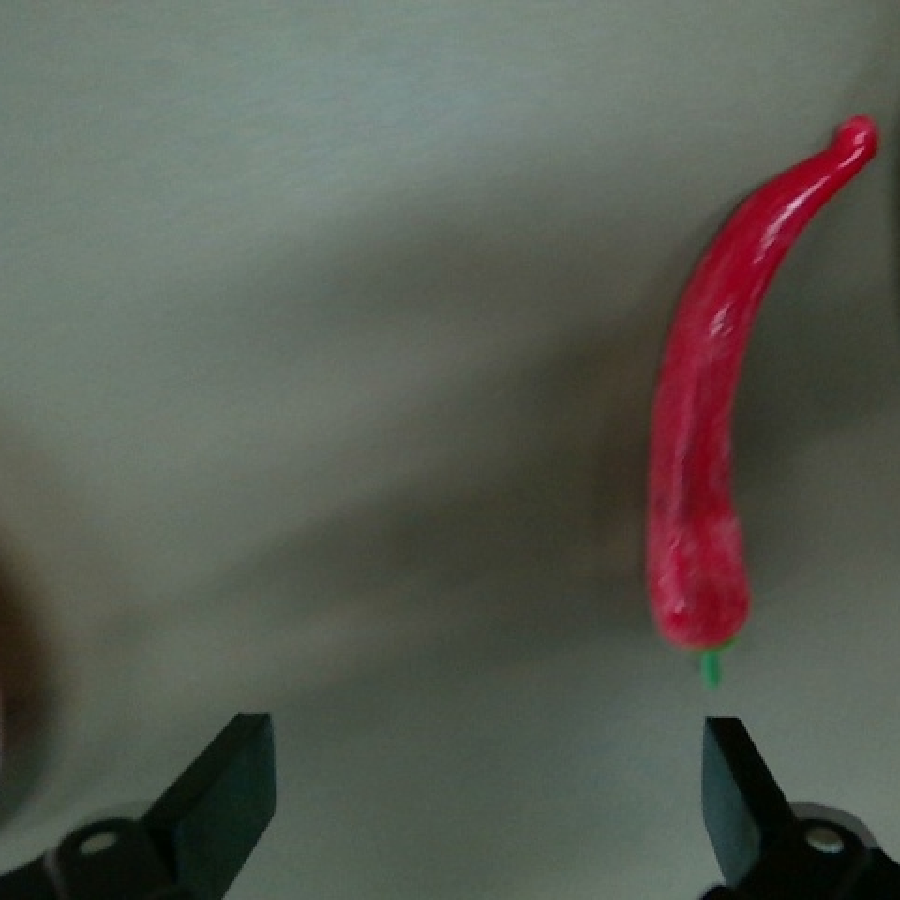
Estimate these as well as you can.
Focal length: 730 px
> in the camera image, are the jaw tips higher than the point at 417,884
yes
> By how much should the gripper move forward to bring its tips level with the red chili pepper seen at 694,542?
0.062 meters
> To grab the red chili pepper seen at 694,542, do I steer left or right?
right
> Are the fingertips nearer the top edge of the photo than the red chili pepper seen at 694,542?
no
